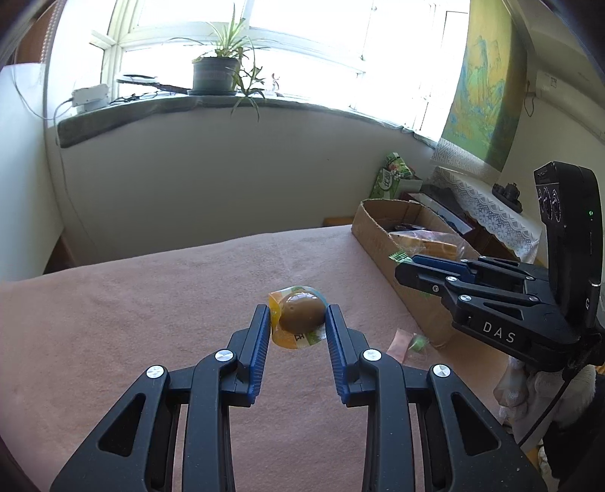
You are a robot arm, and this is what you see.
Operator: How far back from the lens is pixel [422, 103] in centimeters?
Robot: It's roughly 160.6 cm from the lens.
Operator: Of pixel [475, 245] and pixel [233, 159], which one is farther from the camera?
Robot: I'd go with pixel [475, 245].
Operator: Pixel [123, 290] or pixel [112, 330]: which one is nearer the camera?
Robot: Looks like pixel [112, 330].
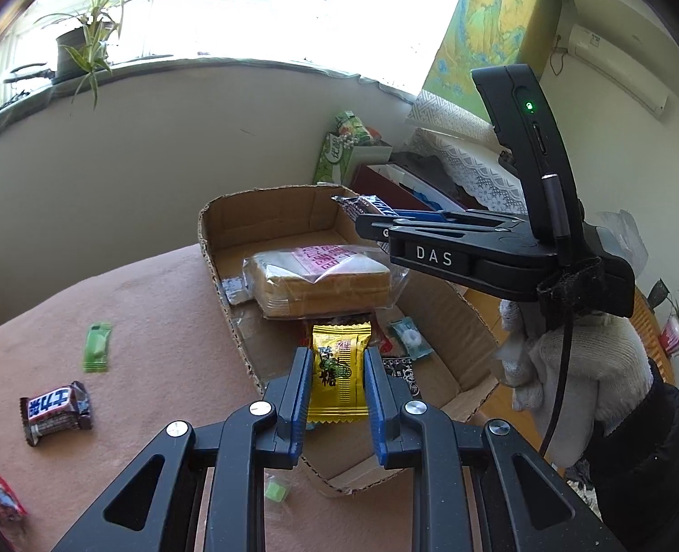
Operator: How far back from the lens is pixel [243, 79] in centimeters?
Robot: It's roughly 48.3 cm from the lens.
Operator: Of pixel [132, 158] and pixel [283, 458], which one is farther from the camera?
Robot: I'd go with pixel [132, 158].
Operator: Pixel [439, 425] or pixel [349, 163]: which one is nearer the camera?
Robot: Looks like pixel [439, 425].
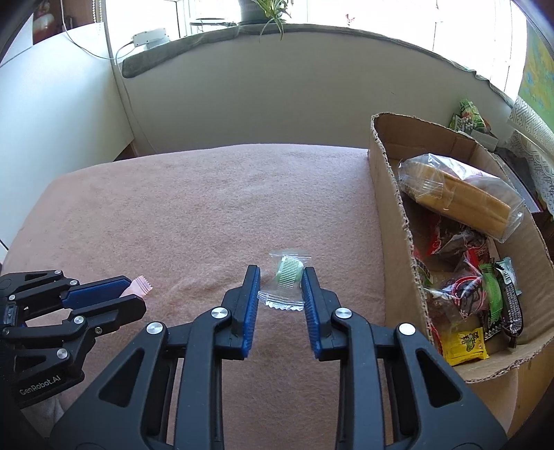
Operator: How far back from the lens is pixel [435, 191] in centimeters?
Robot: It's roughly 11.8 cm from the lens.
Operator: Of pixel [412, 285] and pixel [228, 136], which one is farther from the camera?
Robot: I'd go with pixel [228, 136].
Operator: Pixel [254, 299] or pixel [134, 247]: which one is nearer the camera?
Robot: Looks like pixel [254, 299].
